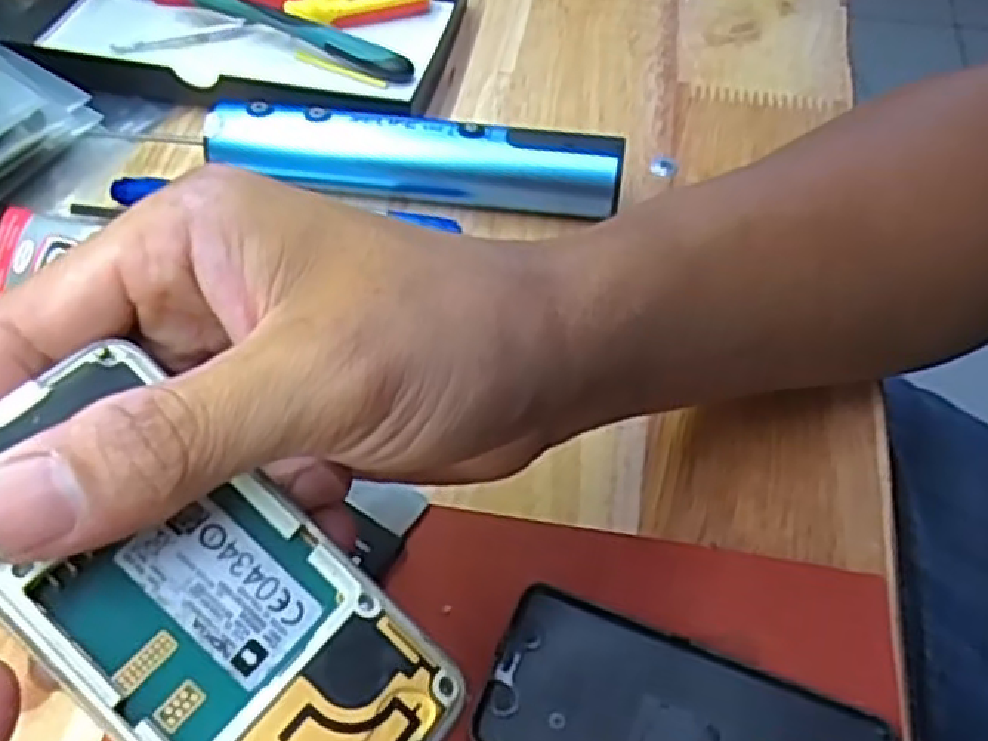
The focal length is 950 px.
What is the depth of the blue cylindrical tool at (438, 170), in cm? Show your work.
Edge pixels: (204, 138), (621, 181)
Real size across the line of sight ≈ 15.5 cm
Apparent size = √((621 − 204)² + (181 − 138)²) = 419 px
Depth = focal length × real size / apparent size = 950 × 15.5 / 419 = 35.1 cm
